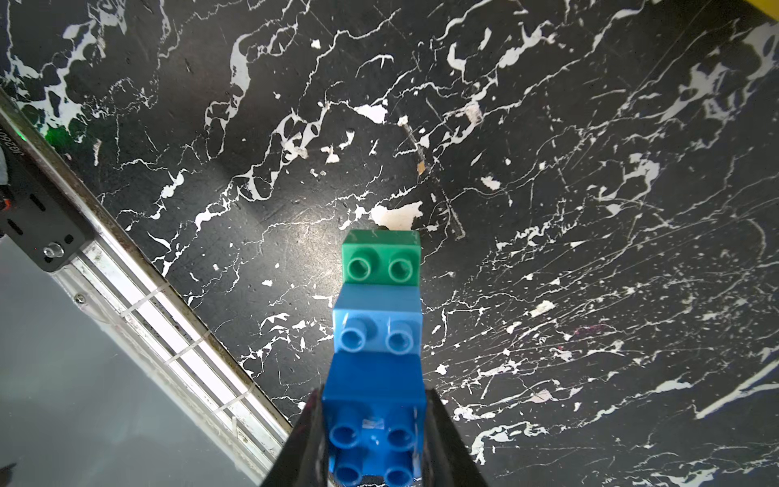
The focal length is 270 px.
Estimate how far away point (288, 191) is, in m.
0.217
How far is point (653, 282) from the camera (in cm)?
21.5
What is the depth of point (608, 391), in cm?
25.4
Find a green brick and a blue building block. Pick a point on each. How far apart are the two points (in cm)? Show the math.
Green brick: at (379, 254), depth ≈ 11.3 cm
Blue building block: at (377, 311), depth ≈ 9.7 cm
Difference in the image plane ≈ 1.9 cm
Depth difference = 11.3 - 9.7 = 1.6 cm
Total distance = sqrt(difference in the image plane^2 + depth difference^2) = sqrt(1.9^2 + 1.6^2) = 2.5 cm
